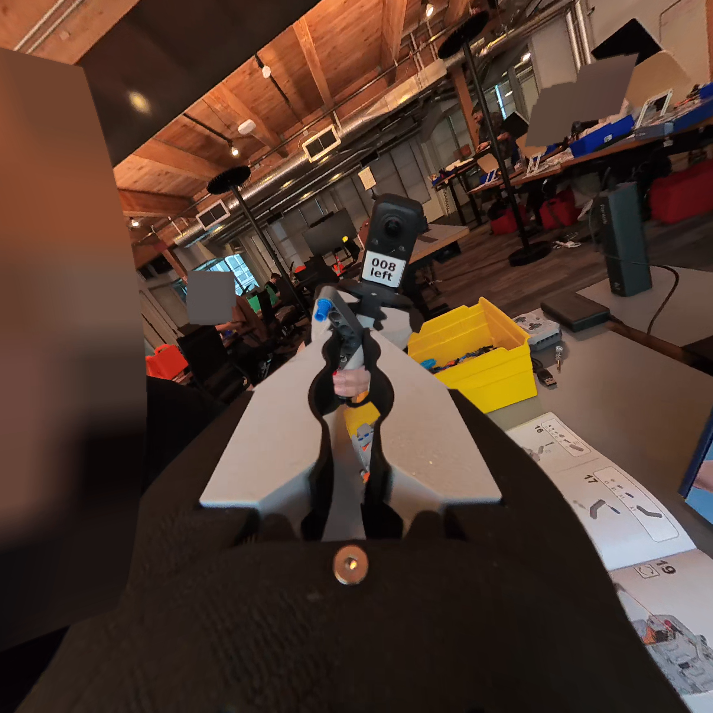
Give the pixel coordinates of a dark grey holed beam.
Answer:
(343, 328)

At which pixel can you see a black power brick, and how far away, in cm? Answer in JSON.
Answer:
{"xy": [575, 312], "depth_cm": 51.9}

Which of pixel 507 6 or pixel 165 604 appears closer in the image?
pixel 165 604

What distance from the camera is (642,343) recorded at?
0.431m

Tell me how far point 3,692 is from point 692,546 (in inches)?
19.72

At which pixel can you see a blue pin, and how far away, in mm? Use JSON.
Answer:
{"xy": [321, 310], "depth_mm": 132}

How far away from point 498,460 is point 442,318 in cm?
54.1

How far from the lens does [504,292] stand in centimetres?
258.3

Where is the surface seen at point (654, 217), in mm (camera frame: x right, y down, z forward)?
(2310, -1075, 2318)

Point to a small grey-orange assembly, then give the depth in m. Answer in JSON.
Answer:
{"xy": [362, 439], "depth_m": 0.344}

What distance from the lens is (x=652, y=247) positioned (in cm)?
202.7

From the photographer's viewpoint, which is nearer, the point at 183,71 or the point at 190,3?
the point at 190,3

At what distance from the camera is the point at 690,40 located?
3780mm

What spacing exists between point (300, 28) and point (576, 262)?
148.55 inches

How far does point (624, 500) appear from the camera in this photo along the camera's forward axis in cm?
25.3

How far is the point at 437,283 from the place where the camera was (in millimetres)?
3768

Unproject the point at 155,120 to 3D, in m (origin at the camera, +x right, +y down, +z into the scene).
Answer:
(-1.657, -1.942, 2.465)

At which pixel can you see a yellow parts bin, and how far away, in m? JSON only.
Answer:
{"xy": [482, 362], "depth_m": 0.402}

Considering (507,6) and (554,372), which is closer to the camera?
(554,372)

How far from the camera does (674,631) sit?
19.2 cm

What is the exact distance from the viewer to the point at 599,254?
233.6cm

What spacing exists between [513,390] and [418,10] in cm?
703.1
